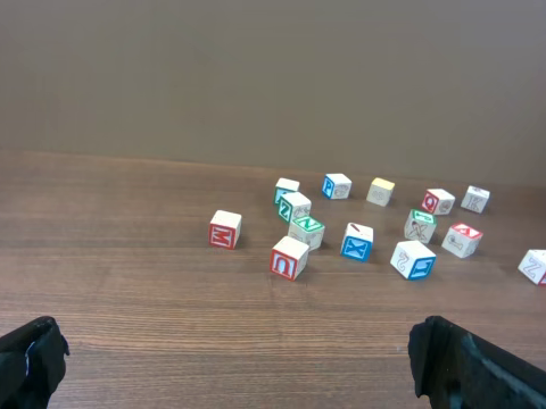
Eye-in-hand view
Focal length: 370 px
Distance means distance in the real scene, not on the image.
Could you work out the distance between the spot at column 457, row 169 and the spot at column 538, row 269? A rough figure will do.
287 millimeters.
Guess how far the spot at column 457, row 169 is from the lens. A rough figure will do.
698 millimeters.
Could you check which is nearer to the camera, the spot at column 287, row 88 or the spot at column 538, row 269?
The spot at column 538, row 269.
